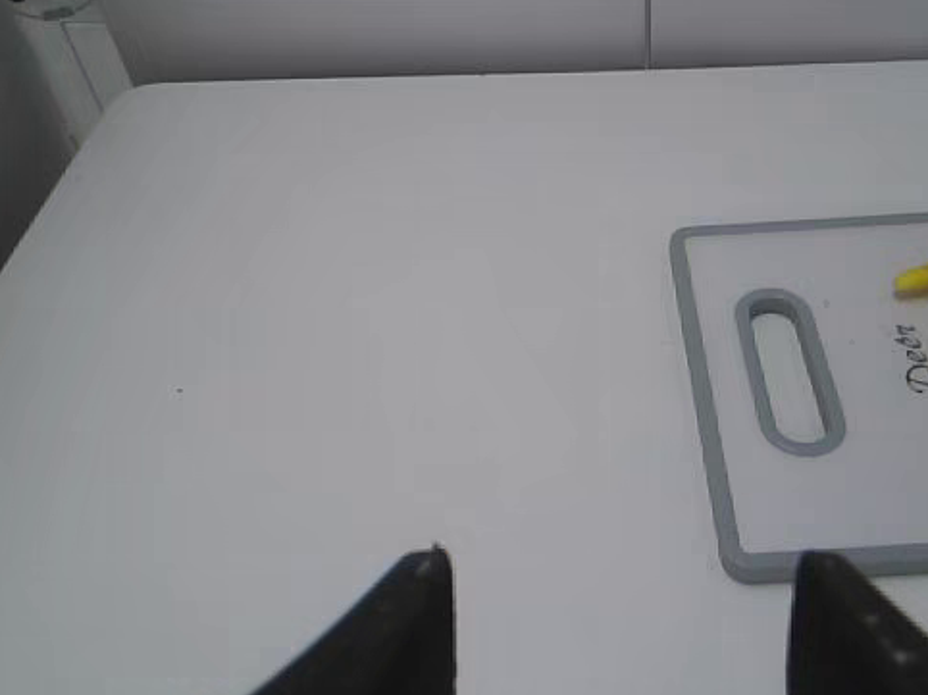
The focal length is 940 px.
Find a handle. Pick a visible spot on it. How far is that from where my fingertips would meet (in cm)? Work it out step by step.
Where the fingertips would meet: pixel (621, 628), depth ~ 12.0 cm
Handle: pixel (759, 303), depth ~ 50.2 cm
Forward = object depth - fingertip depth = 50.2 - 12.0 = 38.2 cm
Right of the fingertips ~ 8.0 cm
Down from the fingertips ~ -7.0 cm
Straight-line distance = sqrt(forward**2 + right**2 + down**2) = sqrt(38.2**2 + 8.0**2 + (-7.0)**2) = 39.7 cm
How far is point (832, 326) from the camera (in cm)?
48.9
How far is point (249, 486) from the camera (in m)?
0.43
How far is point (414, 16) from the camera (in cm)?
67.9
